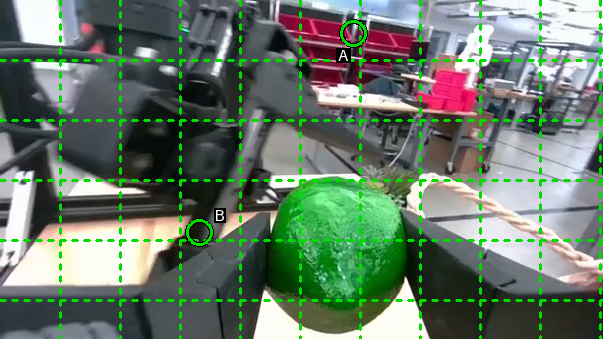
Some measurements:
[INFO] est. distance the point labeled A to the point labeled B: 4.5 metres
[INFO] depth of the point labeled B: 0.2 metres
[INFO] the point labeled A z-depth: 4.2 metres
